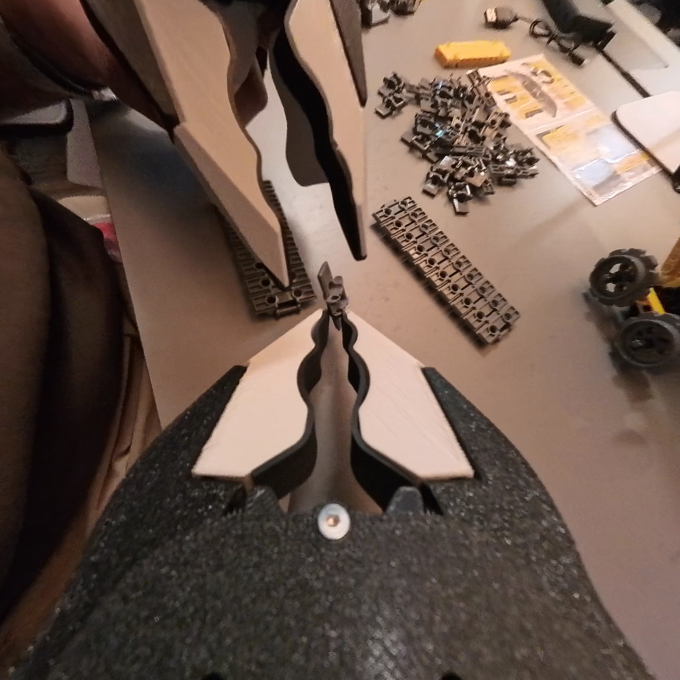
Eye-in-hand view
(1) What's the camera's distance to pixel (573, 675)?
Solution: ~4 centimeters
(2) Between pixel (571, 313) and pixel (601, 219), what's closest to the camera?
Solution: pixel (571, 313)
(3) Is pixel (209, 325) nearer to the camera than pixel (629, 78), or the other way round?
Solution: pixel (209, 325)
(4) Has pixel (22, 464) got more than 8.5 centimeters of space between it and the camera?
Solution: yes
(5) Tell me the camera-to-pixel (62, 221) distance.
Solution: ~20 centimeters
